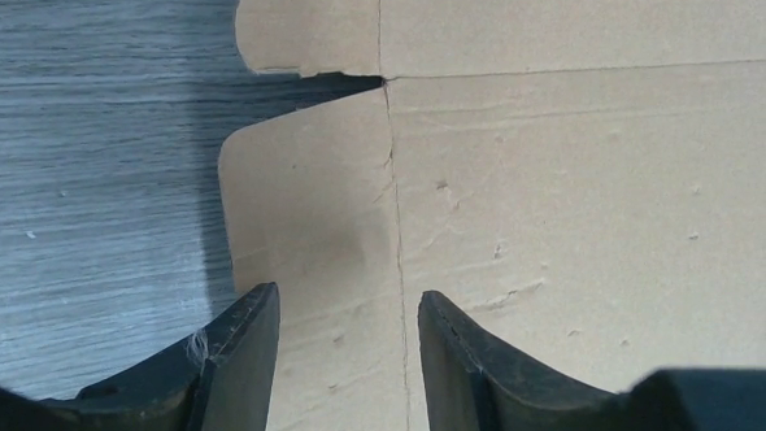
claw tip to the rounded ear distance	8.5 centimetres
